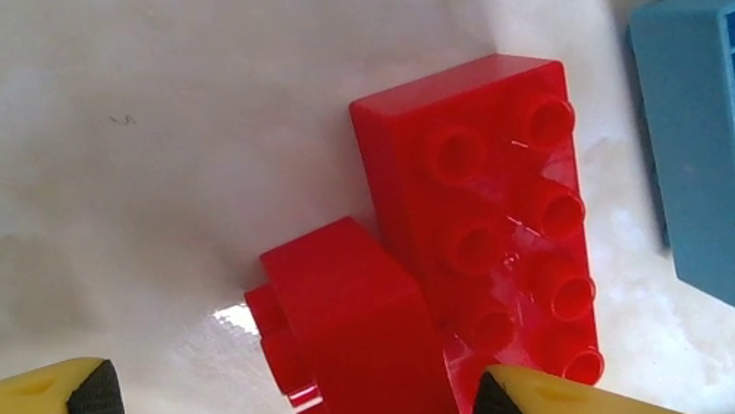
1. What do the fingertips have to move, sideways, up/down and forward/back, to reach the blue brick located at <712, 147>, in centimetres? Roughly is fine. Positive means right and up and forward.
(+8, +3, +3)
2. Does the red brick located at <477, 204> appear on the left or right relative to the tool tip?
right
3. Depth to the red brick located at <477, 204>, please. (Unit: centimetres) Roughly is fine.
9
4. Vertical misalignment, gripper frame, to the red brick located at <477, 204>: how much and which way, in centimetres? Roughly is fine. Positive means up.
+3
